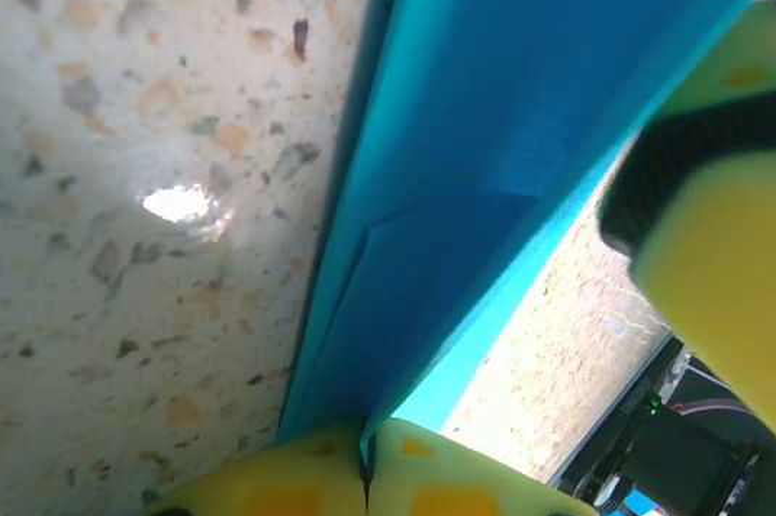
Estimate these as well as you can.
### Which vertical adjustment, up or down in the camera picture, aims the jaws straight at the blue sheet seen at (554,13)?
Up.

